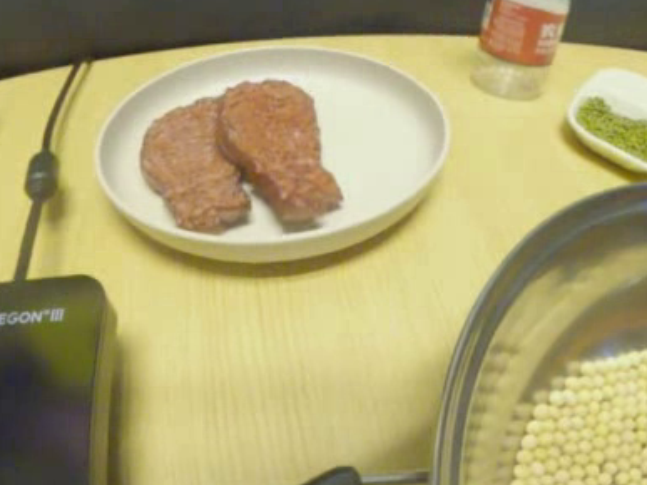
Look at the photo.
Query: When you look at this photo, can you tell me which of the two, the point at (644, 442) or the point at (275, 213), is positioned farther away from the camera that took it?
Result: Farther: the point at (275, 213)
Query: Give the depth of the point at (622, 465) relative to the camera. No need to be exact.
Result: 0.17 m, roughly.
Query: From where this photo was taken, how far away is the point at (435, 295)? No need to be exact.
Result: Roughly 0.26 m from the viewpoint.
Query: Is the point at (636, 29) nearer the camera than the point at (239, 388), or is it the reverse?
Result: The point at (239, 388) is closer to the camera.
